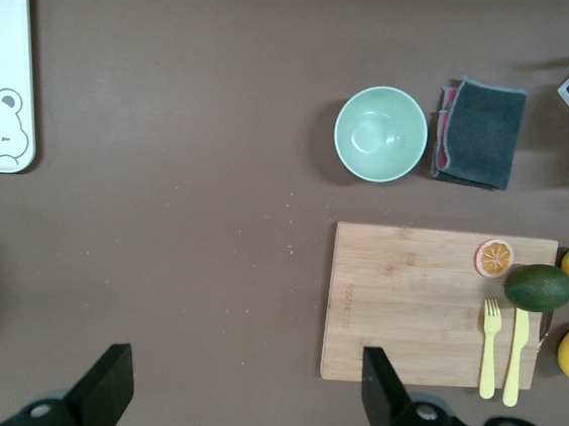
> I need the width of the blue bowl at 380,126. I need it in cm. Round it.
~12 centimetres
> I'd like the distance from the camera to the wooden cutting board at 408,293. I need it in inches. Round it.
~22 inches
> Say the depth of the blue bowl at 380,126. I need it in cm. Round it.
~53 centimetres
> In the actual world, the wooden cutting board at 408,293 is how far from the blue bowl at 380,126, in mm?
~245 millimetres
